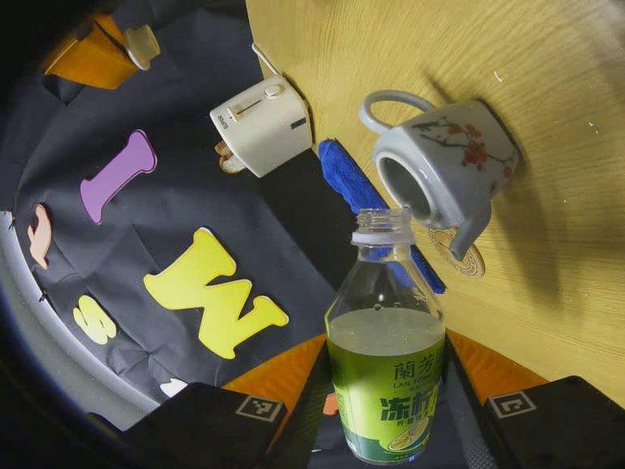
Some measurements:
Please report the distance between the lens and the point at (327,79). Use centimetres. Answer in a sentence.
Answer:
The camera's distance to the point at (327,79) comes out to 26.5 centimetres.
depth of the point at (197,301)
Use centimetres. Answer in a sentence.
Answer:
From the viewpoint of this photo, the point at (197,301) is 64.4 centimetres away.
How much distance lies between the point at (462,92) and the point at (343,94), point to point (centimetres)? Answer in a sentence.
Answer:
From the point at (462,92) to the point at (343,94) it is 18.1 centimetres.
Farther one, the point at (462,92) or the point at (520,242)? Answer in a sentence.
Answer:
Between the point at (462,92) and the point at (520,242), the more distant from the lens is the point at (520,242).
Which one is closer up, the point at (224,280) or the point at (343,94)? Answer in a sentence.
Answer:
Comparing the point at (224,280) and the point at (343,94), the smaller distance from the camera belongs to the point at (343,94).
